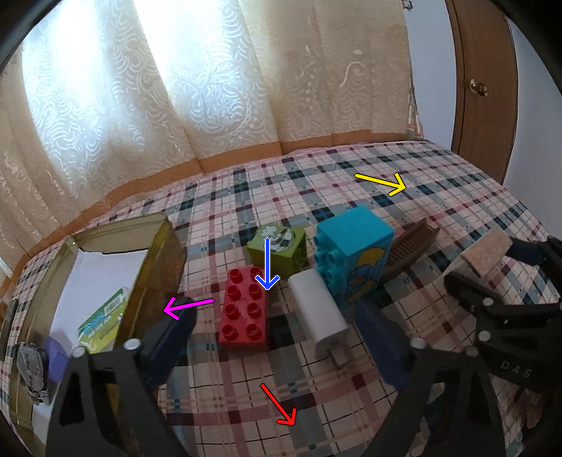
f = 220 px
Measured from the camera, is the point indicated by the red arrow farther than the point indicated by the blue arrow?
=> No
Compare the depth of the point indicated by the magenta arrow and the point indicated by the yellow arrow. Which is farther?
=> The point indicated by the yellow arrow
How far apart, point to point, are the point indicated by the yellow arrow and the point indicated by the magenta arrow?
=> 31.6 centimeters
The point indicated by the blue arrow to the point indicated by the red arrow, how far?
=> 10.9 centimeters
